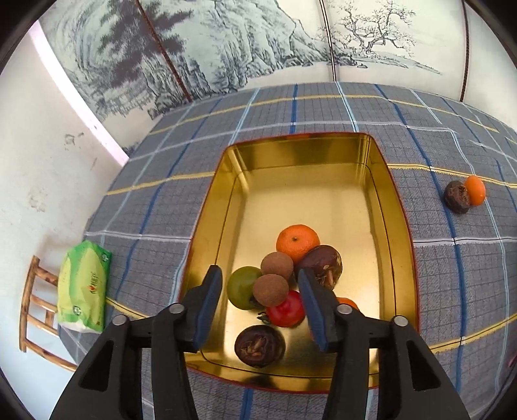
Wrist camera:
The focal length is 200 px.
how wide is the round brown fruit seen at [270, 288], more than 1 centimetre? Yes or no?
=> yes
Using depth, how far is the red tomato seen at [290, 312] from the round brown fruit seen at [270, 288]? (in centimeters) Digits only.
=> 2.8
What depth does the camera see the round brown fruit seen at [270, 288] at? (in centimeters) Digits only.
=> 13.0
